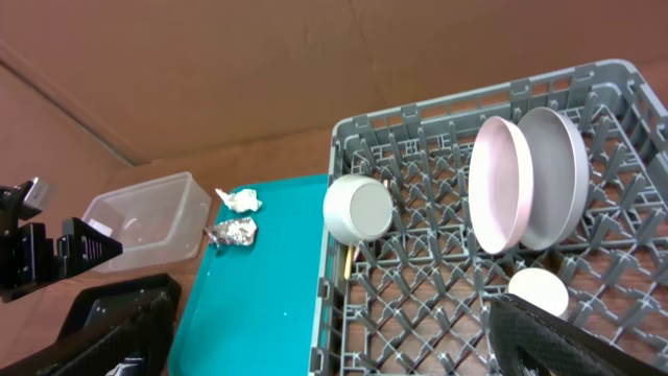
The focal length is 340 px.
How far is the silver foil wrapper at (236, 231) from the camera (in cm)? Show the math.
Real size ≈ 10.4 cm
Edge pixels: (207, 232), (256, 231)
Apparent size = sqrt((256 - 207)^2 + (232 - 231)^2) = 49 px
Depth = focal length * real size / apparent size = 340 * 10.4 / 49 = 72.2 cm
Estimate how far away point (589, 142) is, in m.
0.56
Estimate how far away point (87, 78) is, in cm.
83.2
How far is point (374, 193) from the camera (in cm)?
53.1
